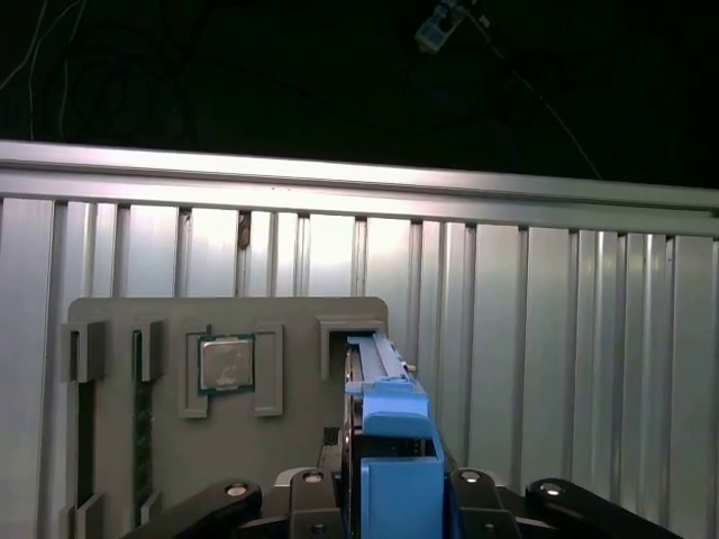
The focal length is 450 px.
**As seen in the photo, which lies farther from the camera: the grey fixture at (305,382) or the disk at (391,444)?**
The grey fixture.

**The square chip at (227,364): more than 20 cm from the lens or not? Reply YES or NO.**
YES.

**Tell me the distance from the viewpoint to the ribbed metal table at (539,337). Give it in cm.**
About 32.6 cm.

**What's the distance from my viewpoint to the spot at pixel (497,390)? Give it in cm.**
About 32.2 cm.

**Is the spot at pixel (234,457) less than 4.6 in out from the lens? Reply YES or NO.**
NO.

